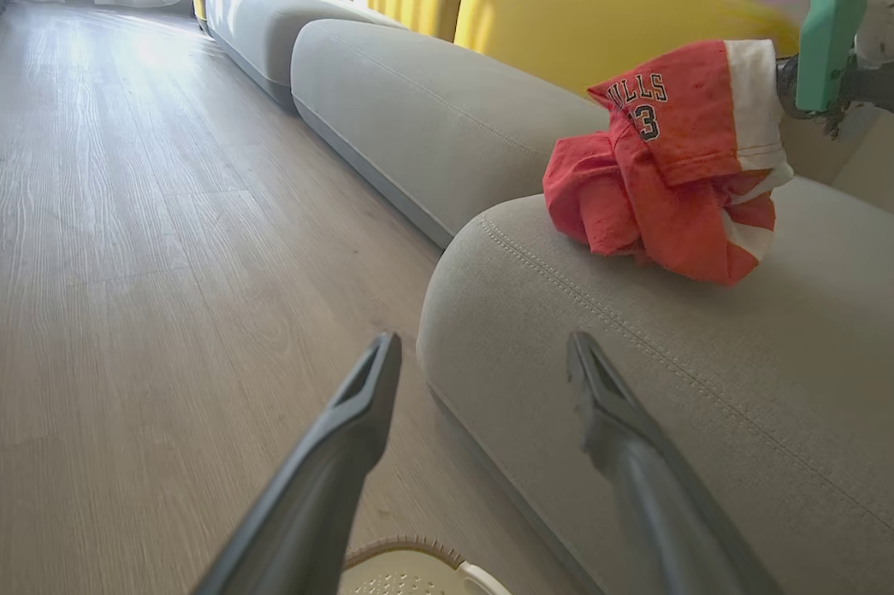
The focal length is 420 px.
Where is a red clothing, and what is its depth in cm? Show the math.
Location: (677, 172)
Edge pixels: (646, 256), (702, 41)
Apparent size = √((702 − 646)² + (256 − 41)²) = 222 px
True size ≈ 17.7 cm
Distance = focal length × true size / apparent size = 420 × 17.7 / 222 = 33.5 cm
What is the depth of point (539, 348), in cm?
38.9
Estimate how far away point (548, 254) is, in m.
0.411
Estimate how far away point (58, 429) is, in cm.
49.7
